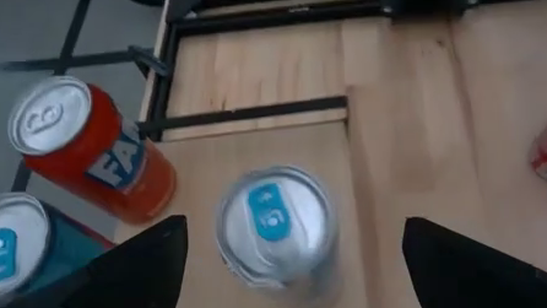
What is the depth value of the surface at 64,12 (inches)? about 81.1 inches
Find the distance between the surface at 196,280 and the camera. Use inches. about 11.4 inches
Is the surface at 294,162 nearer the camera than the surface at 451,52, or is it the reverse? the surface at 294,162
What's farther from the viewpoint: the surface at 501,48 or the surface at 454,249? the surface at 501,48
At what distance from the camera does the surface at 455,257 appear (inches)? about 3.3 inches
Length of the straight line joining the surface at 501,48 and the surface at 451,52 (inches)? about 2.3 inches
